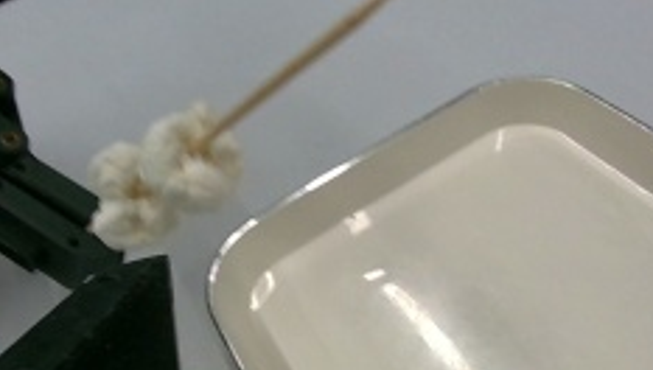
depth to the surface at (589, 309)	17.3 cm
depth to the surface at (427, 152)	22.9 cm
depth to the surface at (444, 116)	22.7 cm
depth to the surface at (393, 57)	29.4 cm
